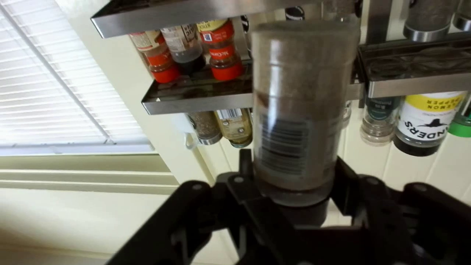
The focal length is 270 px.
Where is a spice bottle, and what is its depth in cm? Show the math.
Position in the image: (427, 112)
Edge pixels: (401, 107), (448, 128)
Size in the image = √((448 − 401)² + (128 − 107)²) = 51 px
Real size ≈ 6.8 cm
Distance = focal length × real size ÷ size in the image = 270 × 6.8 ÷ 51 = 36.0 cm
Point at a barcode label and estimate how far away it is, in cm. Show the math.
Position in the image: (229, 113)
Edge pixels: (217, 115), (241, 112)
Size in the image = √((241 − 217)² + (115 − 112)²) = 24 px
Real size ≈ 3.6 cm
Distance = focal length × real size ÷ size in the image = 270 × 3.6 ÷ 24 = 40.5 cm
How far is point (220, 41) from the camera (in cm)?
33.9
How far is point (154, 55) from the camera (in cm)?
38.4
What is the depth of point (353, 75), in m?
0.36
